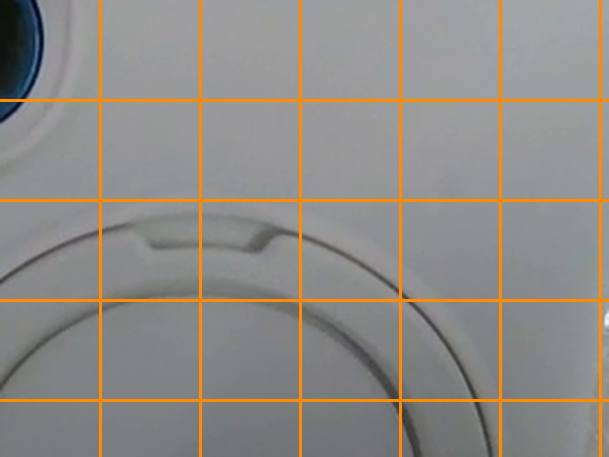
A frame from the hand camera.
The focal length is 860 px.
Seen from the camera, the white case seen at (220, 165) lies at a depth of 7.1cm.
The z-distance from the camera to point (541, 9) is 7.2cm.
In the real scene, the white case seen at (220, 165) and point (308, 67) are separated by 1.1cm, point to point.
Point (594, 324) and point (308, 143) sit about 3.0cm from each other.
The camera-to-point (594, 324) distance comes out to 7.8cm.
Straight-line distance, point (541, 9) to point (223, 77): 2.6cm.
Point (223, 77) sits 6.9cm from the camera.
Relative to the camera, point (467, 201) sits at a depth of 7.4cm.
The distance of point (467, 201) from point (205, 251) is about 2.2cm.
